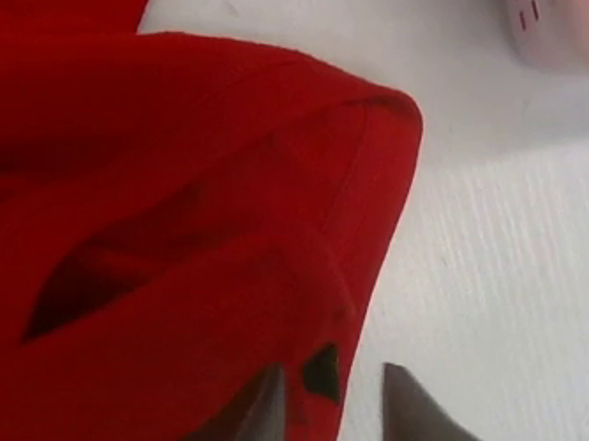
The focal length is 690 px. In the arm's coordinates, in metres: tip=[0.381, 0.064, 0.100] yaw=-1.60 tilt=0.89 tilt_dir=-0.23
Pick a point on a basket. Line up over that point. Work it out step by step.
Basket: at (556, 4)
Where the gripper would land: (297, 362)
Gap right in the picture ≈ 0.071 m
Gap up in the picture ≈ 0.098 m
Picture right, in the arm's axes = (cos(yaw), sin(yaw)) = (cos(-1.60), sin(-1.60)) = (-0.029, -1.000)
Picture up, in the arm's axes = (-sin(yaw), cos(yaw)) = (1.000, -0.029)
Move = gap right × picture right + gap up × picture up = 0.071 × (-0.029, -1.000) + 0.098 × (1.000, -0.029) = (0.096, -0.074) m
Target = tip + move = (0.381, 0.064) + (0.096, -0.074) = (0.477, -0.010) m
Distance to move = √(0.096² + (-0.074)²) = 0.121 m
Lined up to begin with (within 0.02 m)? 0.121 ≥ 0.02, so no
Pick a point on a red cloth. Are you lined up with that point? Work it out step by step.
Red cloth: at (55, 224)
Where the gripper would land: (297, 362)
Gap right in the picture ≈ -0.063 m
Gap up in the picture ≈ 0.036 m
Picture right, in the arm's axes = (cos(yaw), sin(yaw)) = (cos(-1.60), sin(-1.60)) = (-0.029, -1.000)
Picture up, in the arm's axes = (-sin(yaw), cos(yaw)) = (1.000, -0.029)
Move = gap right × picture right + gap up × picture up = -0.063 × (-0.029, -1.000) + 0.036 × (1.000, -0.029) = (0.038, 0.062) m
Target = tip + move = (0.381, 0.064) + (0.038, 0.062) = (0.419, 0.126) m
Distance to move = √(0.038² + 0.062²) = 0.073 m
Lined up (within 0.02 m)? 0.073 ≥ 0.02, so no
